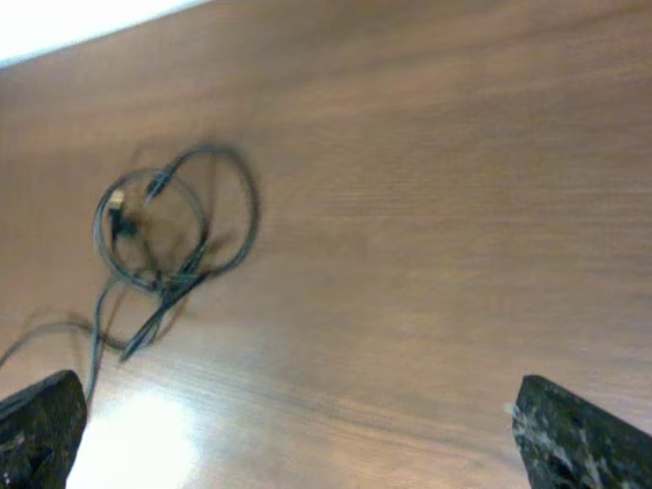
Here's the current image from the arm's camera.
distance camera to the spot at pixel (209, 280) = 44.3 cm
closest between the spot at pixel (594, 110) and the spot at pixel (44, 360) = the spot at pixel (594, 110)
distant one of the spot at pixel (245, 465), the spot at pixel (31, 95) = the spot at pixel (31, 95)
